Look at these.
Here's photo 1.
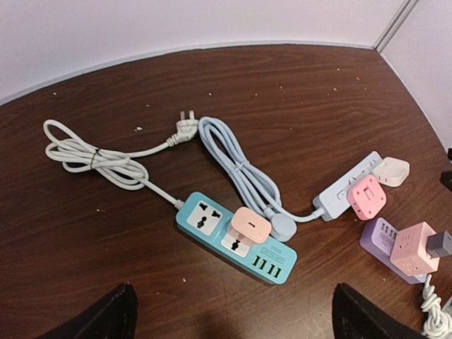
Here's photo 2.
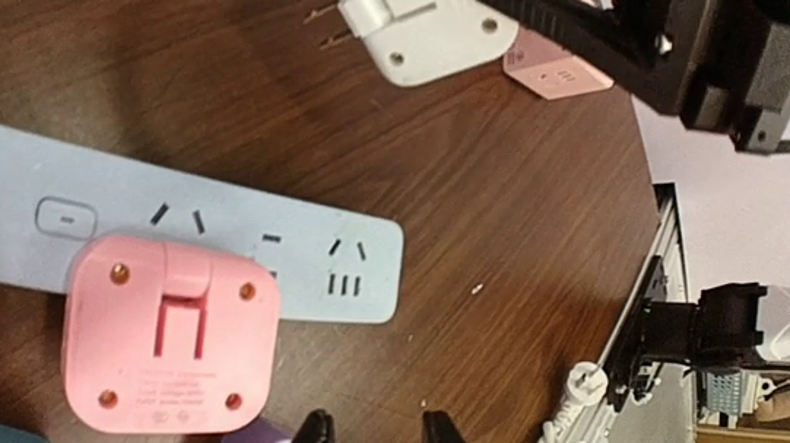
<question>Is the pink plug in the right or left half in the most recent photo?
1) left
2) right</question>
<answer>1)</answer>
